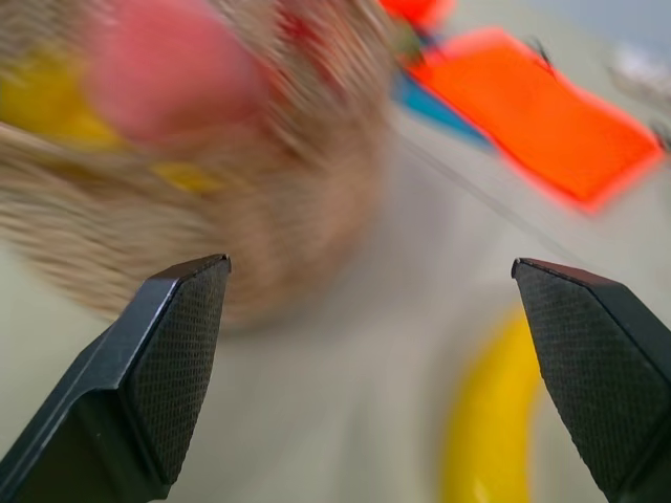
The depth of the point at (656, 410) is 5.8 centimetres.
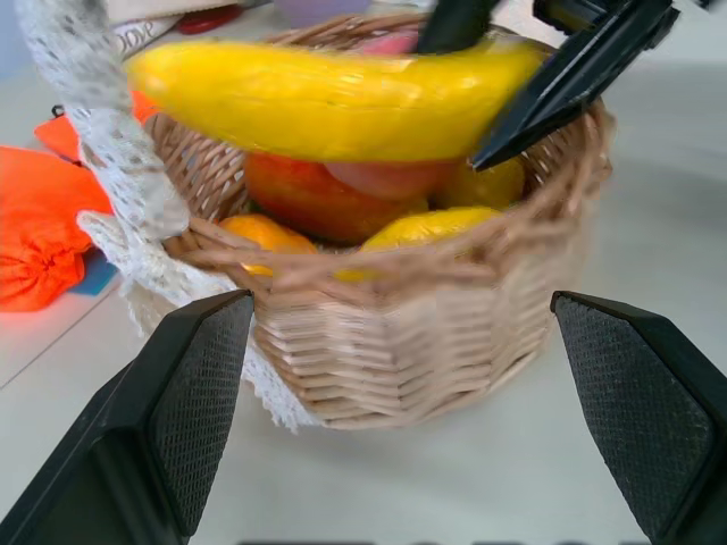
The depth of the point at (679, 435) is 6.3 centimetres.
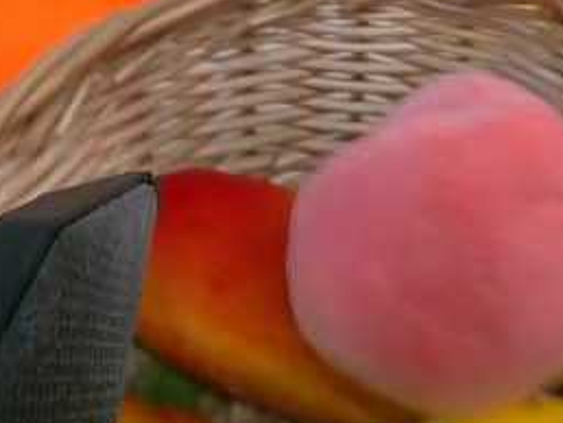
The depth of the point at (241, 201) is 23.4 centimetres.
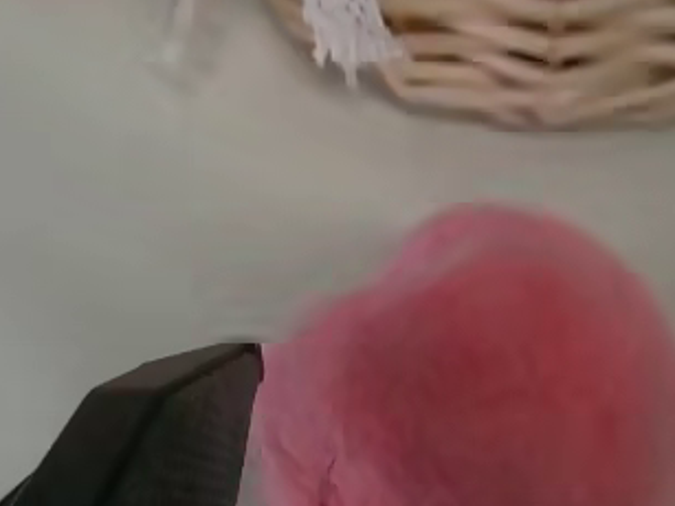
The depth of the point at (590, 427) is 11.1 centimetres.
